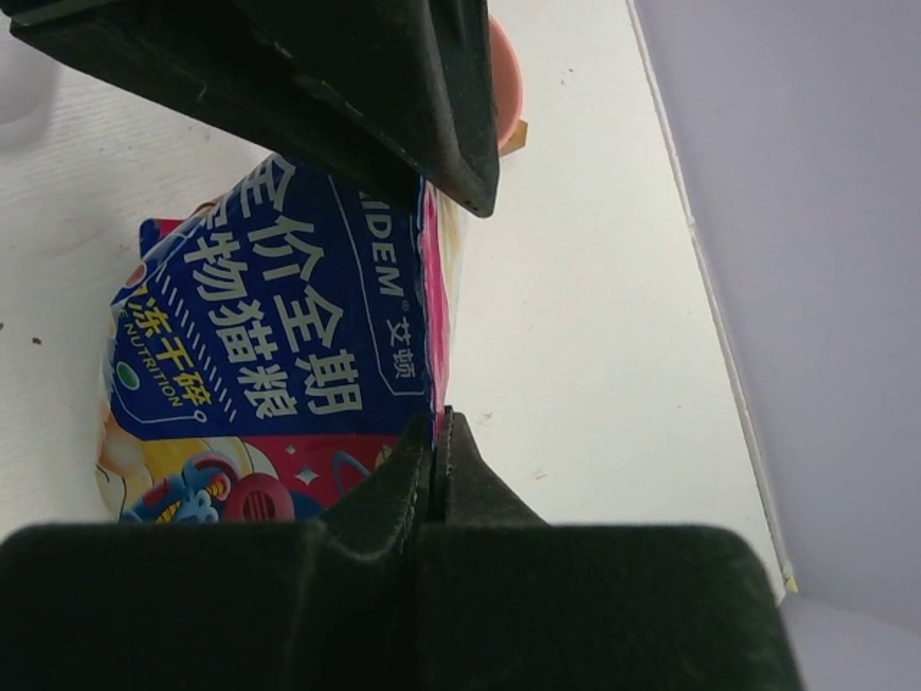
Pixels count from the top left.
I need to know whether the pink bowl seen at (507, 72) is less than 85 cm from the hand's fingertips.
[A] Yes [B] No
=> [A]
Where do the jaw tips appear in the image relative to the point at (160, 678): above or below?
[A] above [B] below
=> [A]
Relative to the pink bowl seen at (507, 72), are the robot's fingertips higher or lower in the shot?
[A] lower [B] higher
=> [A]
